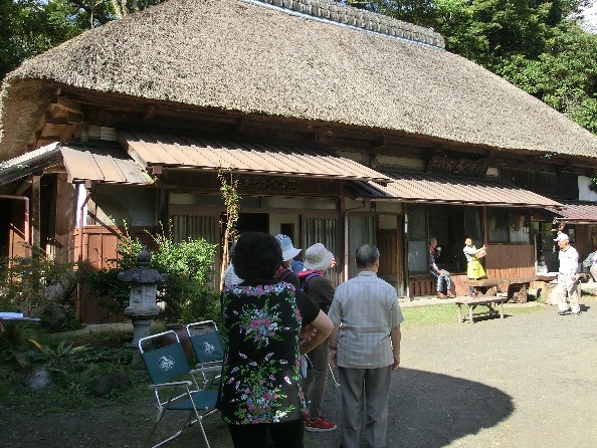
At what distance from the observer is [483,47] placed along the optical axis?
23.2 meters

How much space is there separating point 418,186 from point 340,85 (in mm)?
2900

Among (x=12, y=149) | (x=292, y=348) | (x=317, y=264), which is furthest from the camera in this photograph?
(x=12, y=149)

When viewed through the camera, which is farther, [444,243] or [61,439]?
[444,243]

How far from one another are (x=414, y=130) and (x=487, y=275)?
4.46 meters

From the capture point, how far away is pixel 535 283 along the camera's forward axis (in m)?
12.3

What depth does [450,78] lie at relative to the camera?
50.1 feet

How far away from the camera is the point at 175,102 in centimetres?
867

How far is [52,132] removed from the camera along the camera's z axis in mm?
10431

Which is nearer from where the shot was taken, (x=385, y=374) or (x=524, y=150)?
(x=385, y=374)

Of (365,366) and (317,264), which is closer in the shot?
(365,366)

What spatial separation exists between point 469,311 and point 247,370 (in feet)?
24.9

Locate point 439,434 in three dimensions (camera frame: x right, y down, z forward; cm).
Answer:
(113, 168, 399)

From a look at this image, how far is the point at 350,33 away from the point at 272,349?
46.3 ft

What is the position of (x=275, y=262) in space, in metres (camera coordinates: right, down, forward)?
(-0.11, 0.19, 2.52)

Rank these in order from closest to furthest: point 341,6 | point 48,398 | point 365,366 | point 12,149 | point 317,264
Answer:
point 365,366, point 317,264, point 48,398, point 12,149, point 341,6

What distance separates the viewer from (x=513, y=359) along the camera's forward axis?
6.28 m

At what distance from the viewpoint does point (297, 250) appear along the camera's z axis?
434 centimetres

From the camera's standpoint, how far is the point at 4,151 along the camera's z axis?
11.8 metres

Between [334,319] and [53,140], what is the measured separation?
972cm

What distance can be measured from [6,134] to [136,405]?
7632 millimetres

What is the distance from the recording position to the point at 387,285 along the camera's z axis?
11.8 ft

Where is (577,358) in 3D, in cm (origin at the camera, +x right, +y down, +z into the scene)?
(356, 172, 622)
